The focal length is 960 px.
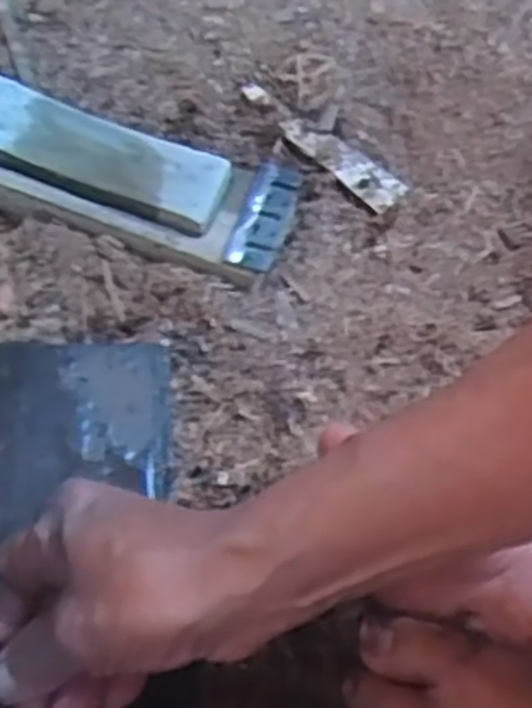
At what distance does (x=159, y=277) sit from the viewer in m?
0.56

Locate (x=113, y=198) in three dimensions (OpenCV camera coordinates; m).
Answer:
(-0.092, -0.093, 0.584)

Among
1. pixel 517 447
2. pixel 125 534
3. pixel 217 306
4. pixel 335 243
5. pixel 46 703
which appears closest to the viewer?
pixel 517 447

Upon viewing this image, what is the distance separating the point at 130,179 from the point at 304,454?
0.651ft

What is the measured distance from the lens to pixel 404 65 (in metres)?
0.72

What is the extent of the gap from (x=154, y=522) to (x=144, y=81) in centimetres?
42.1

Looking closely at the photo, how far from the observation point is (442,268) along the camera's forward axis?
0.61m

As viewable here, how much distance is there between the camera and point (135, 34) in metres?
0.72

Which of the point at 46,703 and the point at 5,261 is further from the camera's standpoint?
the point at 5,261

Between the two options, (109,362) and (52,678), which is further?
(109,362)

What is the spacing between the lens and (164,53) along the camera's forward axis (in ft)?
2.34

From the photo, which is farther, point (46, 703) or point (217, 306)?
point (217, 306)

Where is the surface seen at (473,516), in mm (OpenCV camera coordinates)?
(73, 57, 334)

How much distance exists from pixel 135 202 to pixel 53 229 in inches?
2.10

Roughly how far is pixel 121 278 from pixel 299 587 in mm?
278

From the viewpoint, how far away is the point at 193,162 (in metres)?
0.58

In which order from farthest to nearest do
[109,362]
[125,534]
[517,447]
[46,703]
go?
1. [109,362]
2. [46,703]
3. [125,534]
4. [517,447]

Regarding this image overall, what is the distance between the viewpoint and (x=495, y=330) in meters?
0.58

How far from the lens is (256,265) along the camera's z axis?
57.1 cm

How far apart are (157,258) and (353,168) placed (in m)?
0.16

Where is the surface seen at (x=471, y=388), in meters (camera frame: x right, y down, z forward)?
(0.073, 0.012, 0.338)

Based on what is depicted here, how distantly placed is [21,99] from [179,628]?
1.259ft

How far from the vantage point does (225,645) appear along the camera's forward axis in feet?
1.18
